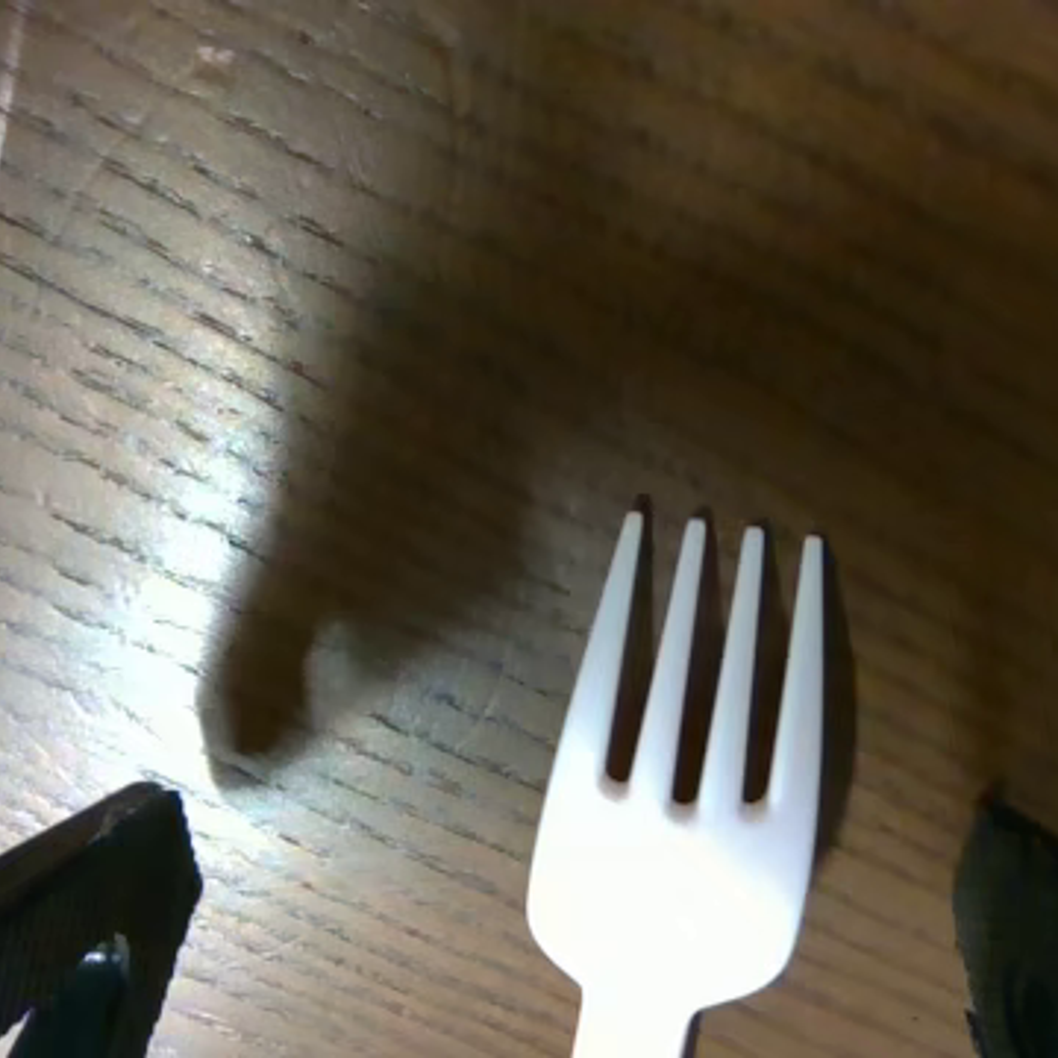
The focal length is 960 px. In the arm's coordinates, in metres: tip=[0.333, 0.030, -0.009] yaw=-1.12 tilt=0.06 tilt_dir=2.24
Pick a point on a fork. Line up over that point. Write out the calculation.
Fork: pixel (665, 906)
Going straight down, the gripper lands at: (559, 876)
Gap right in the picture ≈ 0.010 m
Gap up in the picture ≈ 0.003 m
Picture right, in the arm's axes = (cos(yaw), sin(yaw)) = (cos(-1.12), sin(-1.12)) = (0.436, -0.900)
Picture up, in the arm's axes = (-sin(yaw), cos(yaw)) = (0.900, 0.436)
Move = gap right * picture right + gap up * picture up = 0.010 * (0.436, -0.900) + 0.003 * (0.900, 0.436) = (0.007, -0.008) m
New position = tip + move = (0.333, 0.030) + (0.007, -0.008) = (0.340, 0.022) m
Length of the move = sqrt(0.007^2 + (-0.008)^2) = 0.011 m
Already lined up (within 0.02 m)? 0.011 < 0.02, so yes
